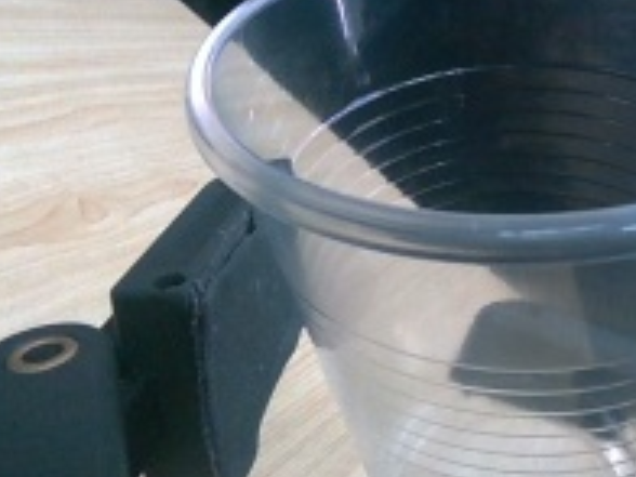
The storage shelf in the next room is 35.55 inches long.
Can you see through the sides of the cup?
Yes, the cup's sides are see-through.
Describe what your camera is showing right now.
A clear plastic cup with ridged sides is seen up close beside a dark gripper finger, above a light wood-grain surface.
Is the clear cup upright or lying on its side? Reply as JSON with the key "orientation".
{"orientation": "upright"}
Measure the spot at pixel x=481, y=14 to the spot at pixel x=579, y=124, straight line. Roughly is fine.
approx. 1 inch
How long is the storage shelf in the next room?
The storage shelf in the next room is 35.55 inches long.
